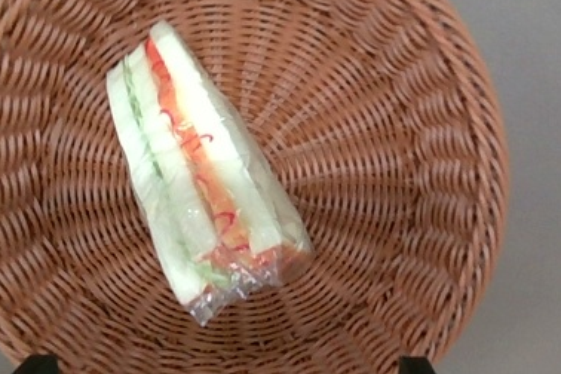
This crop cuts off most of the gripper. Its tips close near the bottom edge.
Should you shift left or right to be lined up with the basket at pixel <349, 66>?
Right
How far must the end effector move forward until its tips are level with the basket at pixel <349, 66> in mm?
About 180 millimetres
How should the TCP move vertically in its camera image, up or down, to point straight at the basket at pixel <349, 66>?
Up
